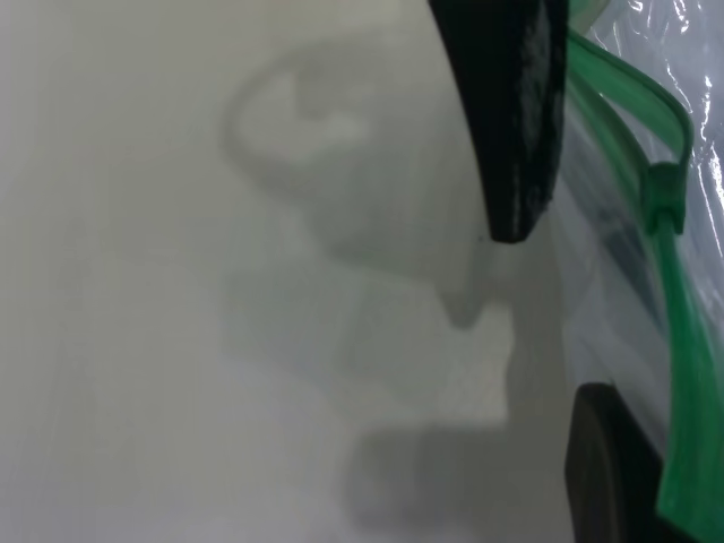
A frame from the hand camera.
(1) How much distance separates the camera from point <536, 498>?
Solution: 19.4 centimetres
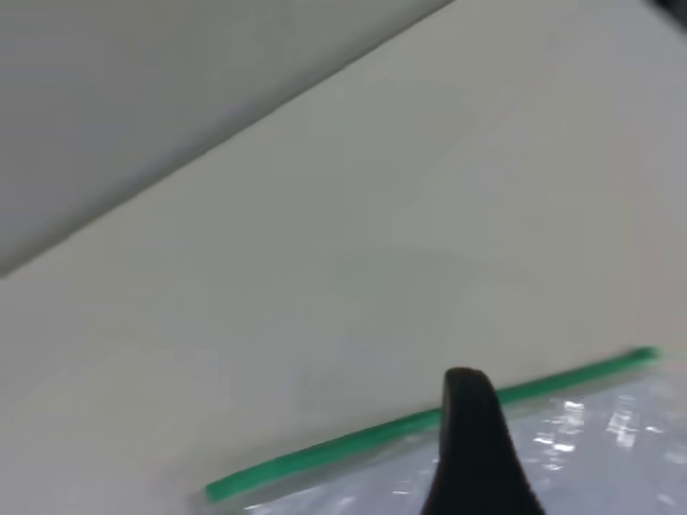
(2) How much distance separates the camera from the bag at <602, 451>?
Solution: 38.1 centimetres
